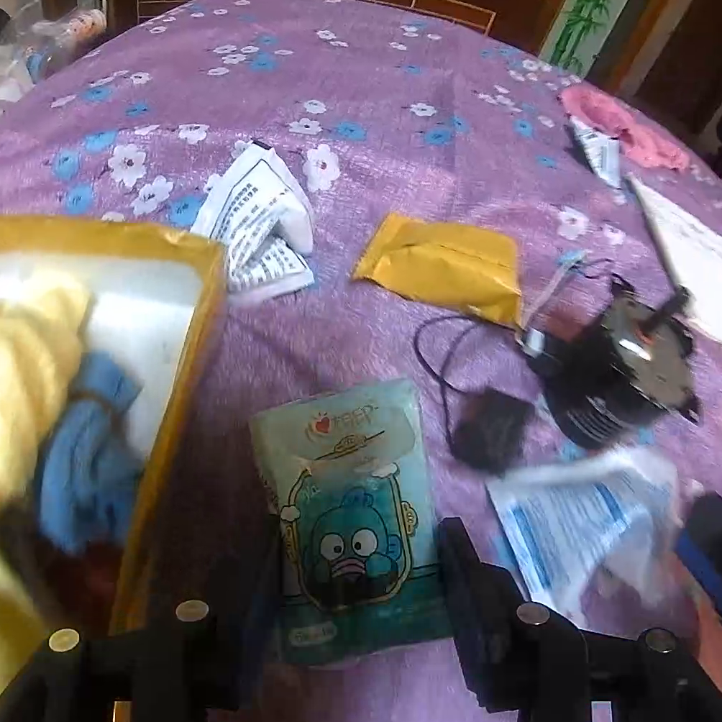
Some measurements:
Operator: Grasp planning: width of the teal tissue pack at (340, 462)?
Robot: About 3.8 centimeters.
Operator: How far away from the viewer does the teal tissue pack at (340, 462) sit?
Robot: Around 11.3 centimeters.
